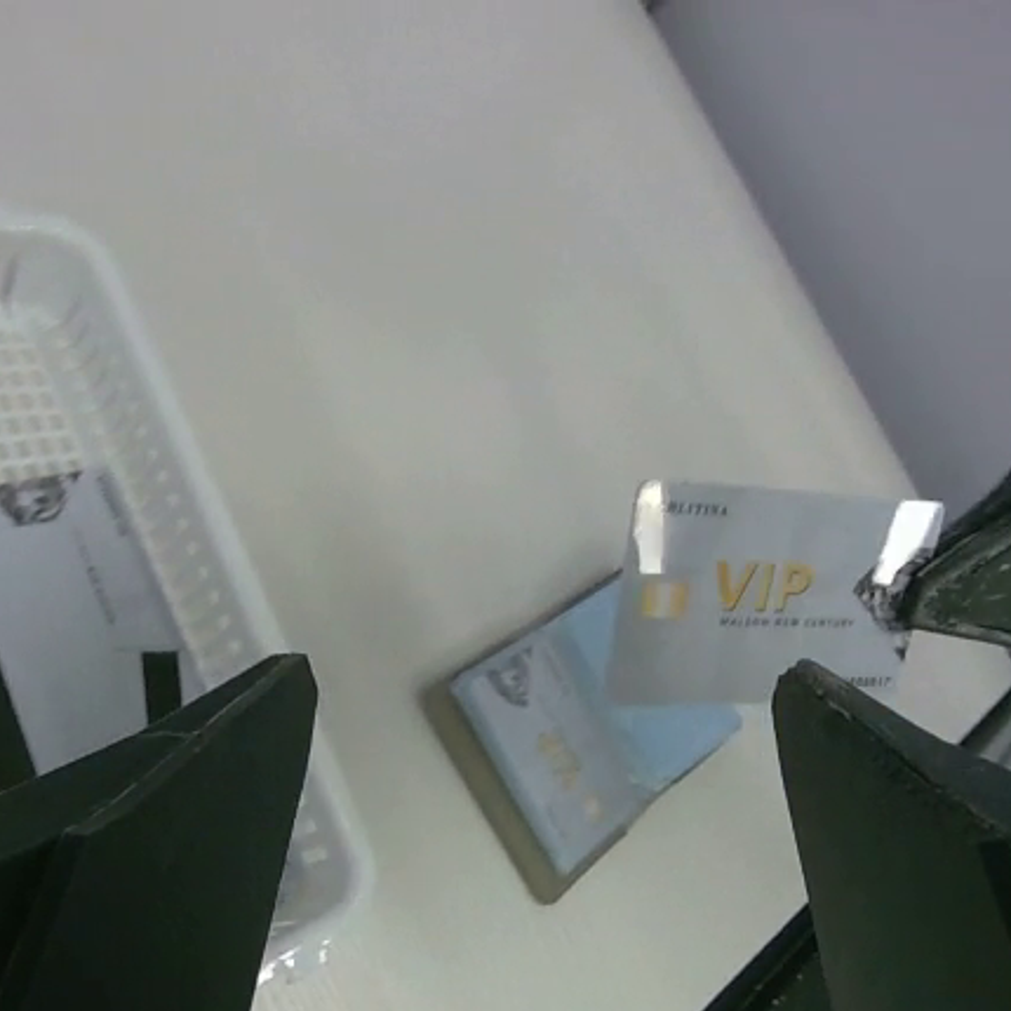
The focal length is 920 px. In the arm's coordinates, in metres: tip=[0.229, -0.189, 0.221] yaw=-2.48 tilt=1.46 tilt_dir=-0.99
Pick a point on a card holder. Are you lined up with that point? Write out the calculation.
Card holder: at (579, 753)
Where the gripper would land if lowered vertically: (162, 905)
Error right in the image ≈ 0.165 m
Error up in the image ≈ 0.086 m
Image right, in the arm's axes = (cos(yaw), sin(yaw)) = (cos(-2.48), sin(-2.48)) = (-0.789, -0.614)
Image up, in the arm's axes = (-sin(yaw), cos(yaw)) = (0.614, -0.789)
Move = error right · image right + error up · image up = 0.165 · (-0.789, -0.614) + 0.086 · (0.614, -0.789) = (-0.077, -0.169) m
Goal = tip + move = (0.229, -0.189) + (-0.077, -0.169) = (0.152, -0.358) m
Length of the move = √((-0.077)² + (-0.169)²) = 0.186 m
Lined up (within 0.02 m)? 0.186 ≥ 0.02, so no
